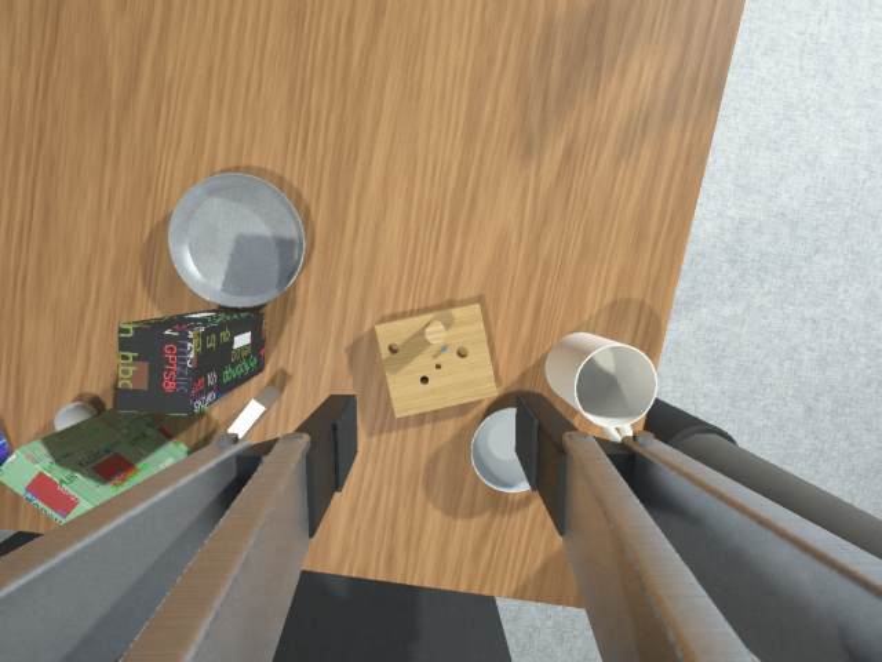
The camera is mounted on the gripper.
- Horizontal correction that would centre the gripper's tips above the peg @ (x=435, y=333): 0.6 inches
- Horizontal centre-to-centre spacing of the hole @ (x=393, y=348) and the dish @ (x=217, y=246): 6.7 inches
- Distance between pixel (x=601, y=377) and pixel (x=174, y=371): 15.0 inches
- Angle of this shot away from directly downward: 7°
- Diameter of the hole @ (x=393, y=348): 0.4 inches
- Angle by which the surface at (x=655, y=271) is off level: 0°
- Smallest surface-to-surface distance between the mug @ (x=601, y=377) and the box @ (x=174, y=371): 11.0 inches
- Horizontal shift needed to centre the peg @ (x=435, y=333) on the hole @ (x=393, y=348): 1.7 inches
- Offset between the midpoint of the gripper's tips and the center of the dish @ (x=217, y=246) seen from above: 7.2 inches
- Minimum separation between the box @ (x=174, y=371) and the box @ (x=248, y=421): 0.6 inches
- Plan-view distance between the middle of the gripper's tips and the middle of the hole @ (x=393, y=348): 1.2 inches
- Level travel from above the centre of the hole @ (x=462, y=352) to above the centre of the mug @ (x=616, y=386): 4.9 inches
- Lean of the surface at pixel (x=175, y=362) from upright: 90°
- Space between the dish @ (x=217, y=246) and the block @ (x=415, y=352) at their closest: 3.3 inches
